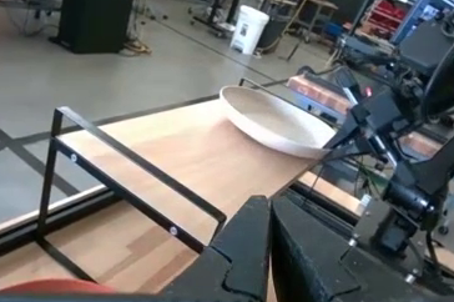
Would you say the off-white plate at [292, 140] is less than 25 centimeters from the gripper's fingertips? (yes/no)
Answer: no
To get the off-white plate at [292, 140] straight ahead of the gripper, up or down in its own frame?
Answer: down
